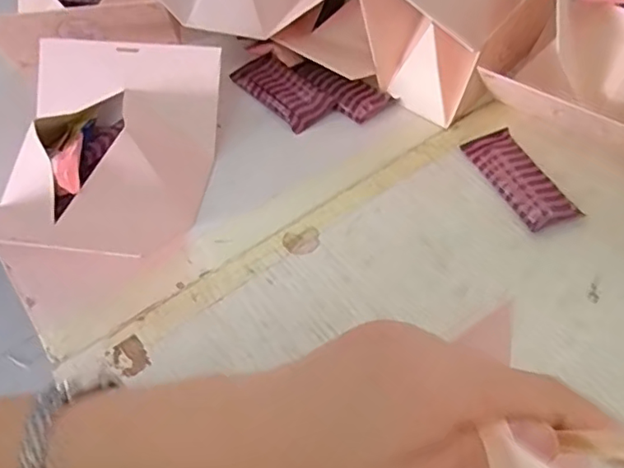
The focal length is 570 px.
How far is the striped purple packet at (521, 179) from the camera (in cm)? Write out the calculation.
Opposite edges: (480, 137), (557, 223)
Actual size ≈ 8.8 cm
Apparent size = √((557 − 480)² + (223 − 137)²) = 115 px
Distance = focal length × actual size / apparent size = 570 × 8.8 / 115 = 43.6 cm
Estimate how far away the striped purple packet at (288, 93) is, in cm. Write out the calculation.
Opposite edges: (248, 62), (318, 120)
Actual size ≈ 8.0 cm
Apparent size = √((318 − 248)² + (120 − 62)²) = 91 px
Distance = focal length × actual size / apparent size = 570 × 8.0 / 91 = 50.1 cm
